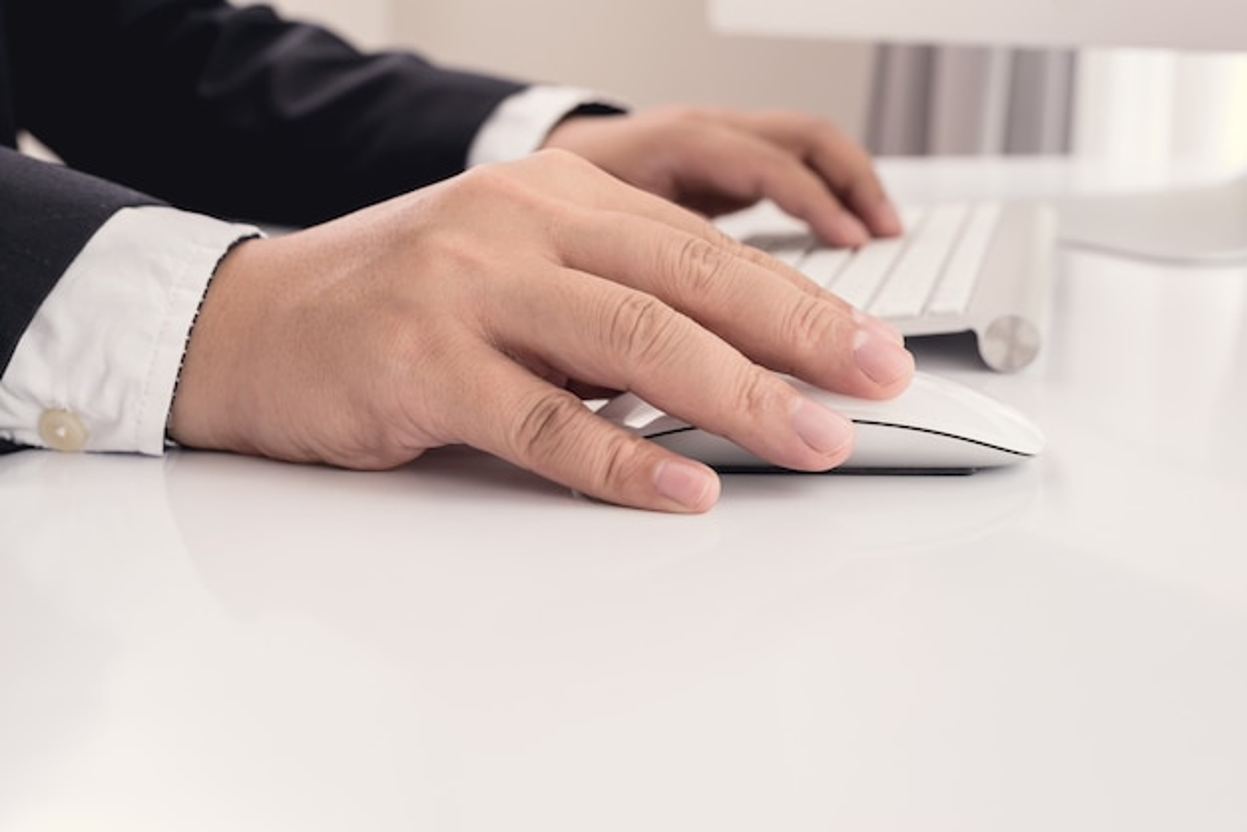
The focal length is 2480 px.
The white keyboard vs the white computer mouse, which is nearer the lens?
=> the white computer mouse
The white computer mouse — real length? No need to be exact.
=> 0.11 m
